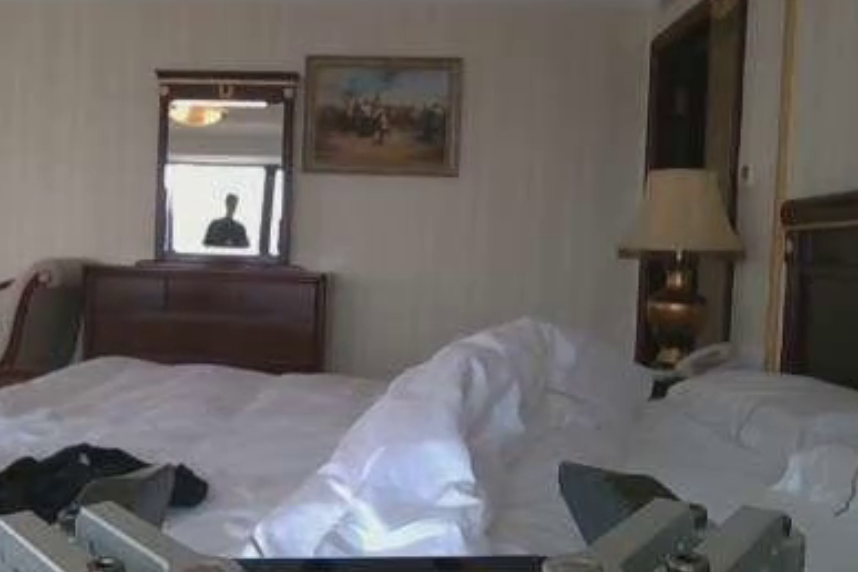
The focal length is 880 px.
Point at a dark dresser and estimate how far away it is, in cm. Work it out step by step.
Location: (162, 313)
Opposite edges: (85, 312), (325, 321)
Span in pixels = sqrt((325 - 85)^2 + (321 - 312)^2) = 240 px
Actual span ≈ 112.2 cm
Depth = focal length * actual span / span in pixels = 880 * 112.2 / 240 = 411.4 cm
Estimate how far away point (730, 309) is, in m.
3.187
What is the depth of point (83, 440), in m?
1.593
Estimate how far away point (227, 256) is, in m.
4.477
